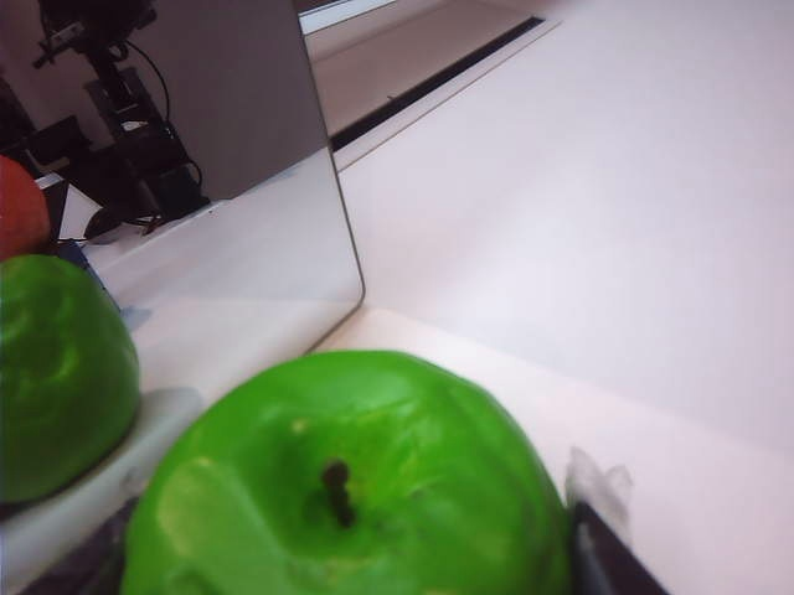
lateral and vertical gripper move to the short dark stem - left: 0.2 cm and up: 1.0 cm
